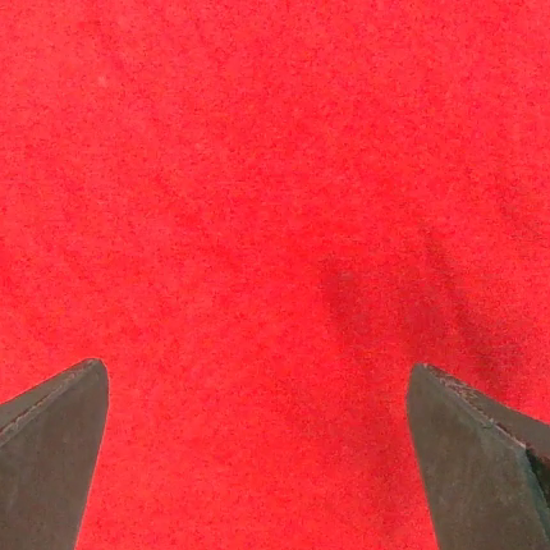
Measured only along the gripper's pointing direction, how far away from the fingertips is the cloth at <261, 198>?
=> 110mm ahead.
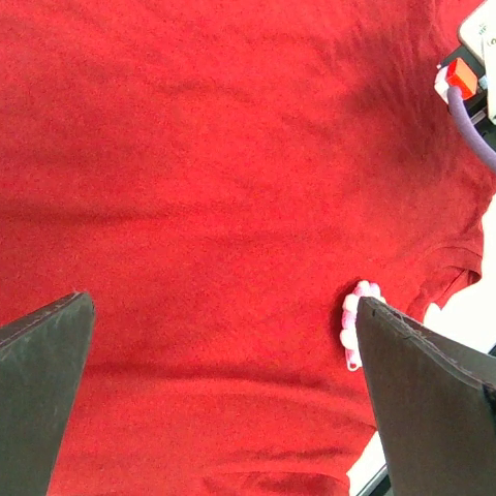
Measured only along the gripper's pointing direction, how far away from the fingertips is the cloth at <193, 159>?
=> 127mm ahead.
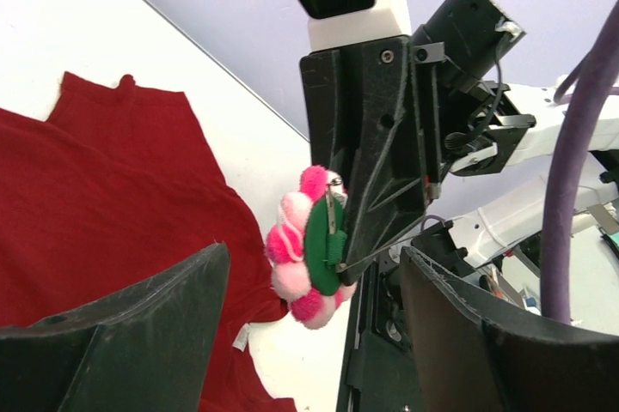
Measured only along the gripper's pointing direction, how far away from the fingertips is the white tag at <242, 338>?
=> 54mm ahead.
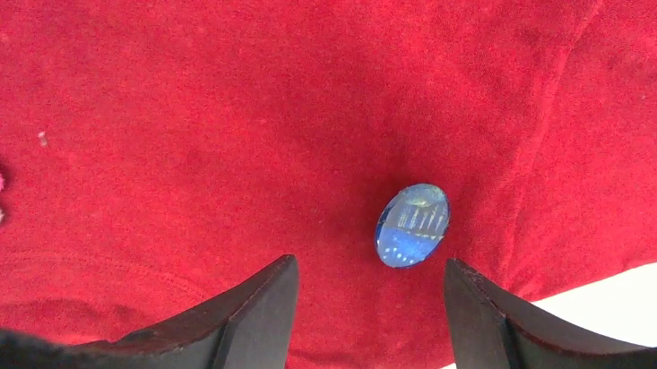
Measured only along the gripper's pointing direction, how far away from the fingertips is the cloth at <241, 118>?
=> 47mm ahead.
